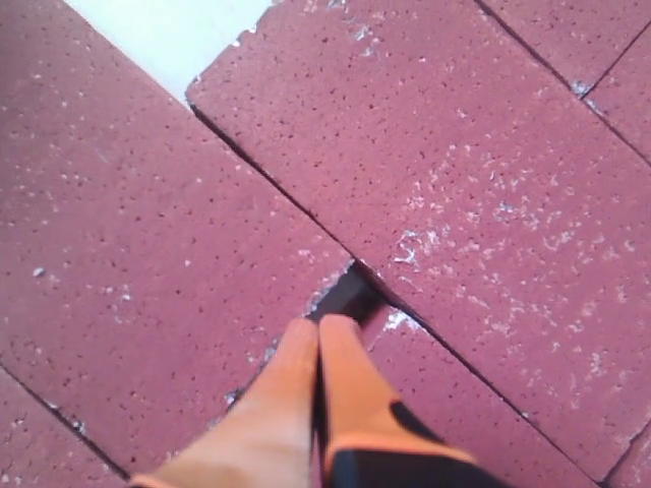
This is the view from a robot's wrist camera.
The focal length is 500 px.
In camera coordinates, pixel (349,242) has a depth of 208 mm.
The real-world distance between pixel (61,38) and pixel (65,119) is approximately 35 mm.
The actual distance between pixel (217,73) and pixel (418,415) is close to 162 mm.
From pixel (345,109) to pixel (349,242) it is 57 mm.
